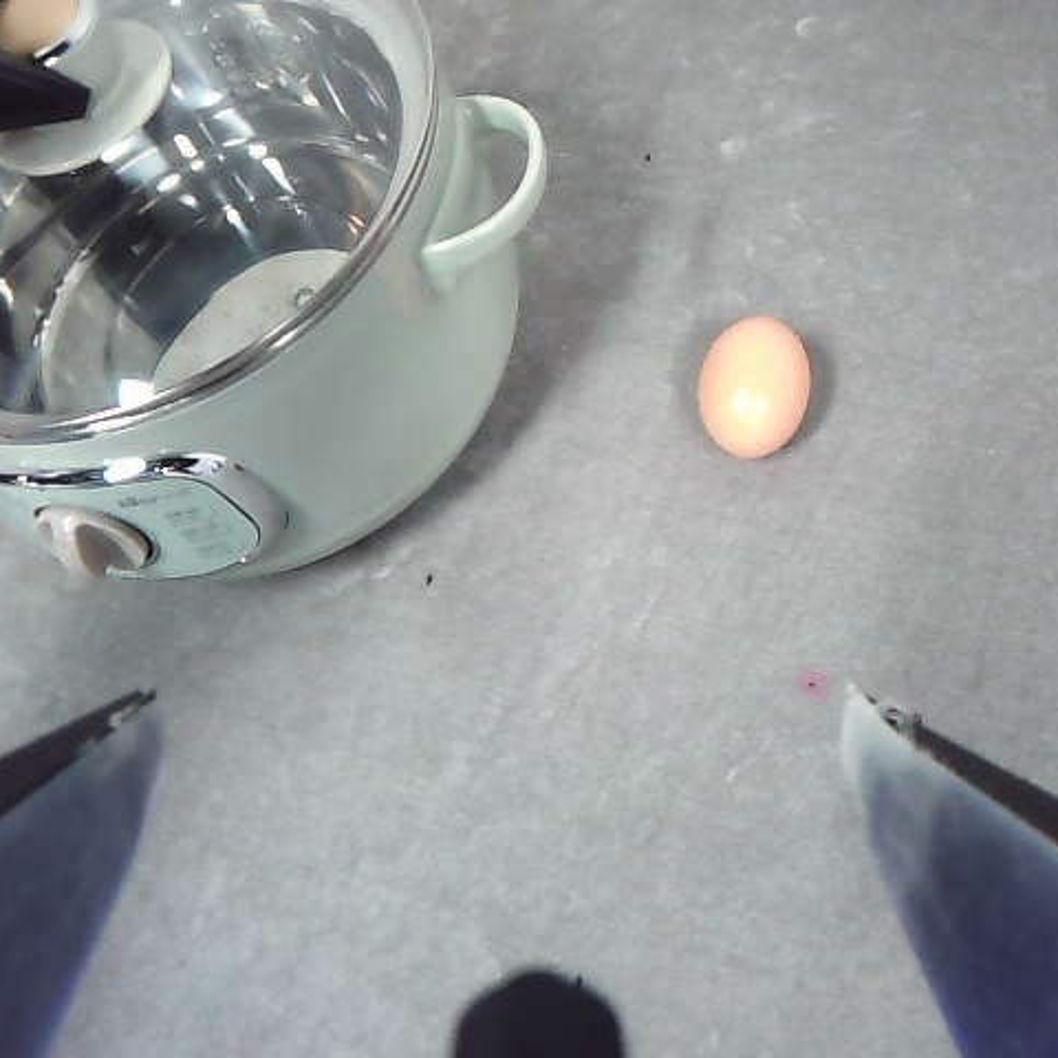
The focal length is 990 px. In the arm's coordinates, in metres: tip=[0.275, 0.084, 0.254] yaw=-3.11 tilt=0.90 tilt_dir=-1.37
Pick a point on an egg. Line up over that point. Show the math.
Egg: pixel (757, 380)
Spot straight below the gripper: (662, 944)
Gap right in the picture ≈ 0.051 m
Gap up in the picture ≈ 0.192 m
Picture right, in the arm's axes = (cos(yaw), sin(yaw)) = (cos(-3.11), sin(-3.11)) = (-1.000, -0.032)
Picture up, in the arm's axes = (-sin(yaw), cos(yaw)) = (0.032, -1.000)
Move = gap right × picture right + gap up × picture up = 0.051 × (-1.000, -0.032) + 0.192 × (0.032, -1.000) = (-0.045, -0.194) m
Goal = tip + move = (0.275, 0.084) + (-0.045, -0.194) = (0.230, -0.110) m
Distance to move = √((-0.045)² + (-0.194)²) = 0.199 m
Lined up to begin with (within 0.02 m)? 0.199 ≥ 0.02, so no
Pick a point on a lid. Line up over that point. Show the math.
Lid: pixel (56, 281)
Spot straight below the gripper: (662, 944)
Gap right in the picture ≈ -0.247 m
Gap up in the picture ≈ 0.270 m
Picture right, in the arm's axes = (cos(yaw), sin(yaw)) = (cos(-3.11), sin(-3.11)) = (-1.000, -0.032)
Picture up, in the arm's axes = (-sin(yaw), cos(yaw)) = (0.032, -1.000)
Move = gap right × picture right + gap up × picture up = -0.247 × (-1.000, -0.032) + 0.270 × (0.032, -1.000) = (0.256, -0.262) m
Goal = tip + move = (0.275, 0.084) + (0.256, -0.262) = (0.531, -0.178) m
Distance to move = √(0.256² + (-0.262)²) = 0.366 m
Lined up to begin with (within 0.02 m)? 0.366 ≥ 0.02, so no
